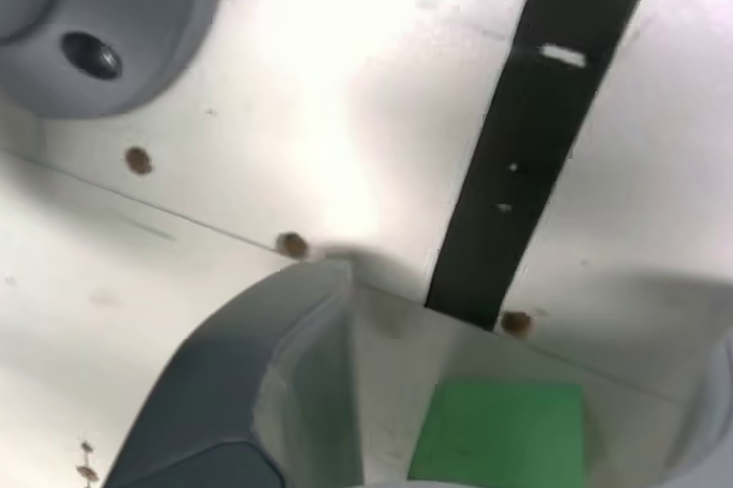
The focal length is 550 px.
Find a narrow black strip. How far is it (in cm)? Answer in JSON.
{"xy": [577, 17], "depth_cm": 10.6}
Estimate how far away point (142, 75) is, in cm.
13.0
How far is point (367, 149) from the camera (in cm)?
13.3
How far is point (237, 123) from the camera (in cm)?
14.1
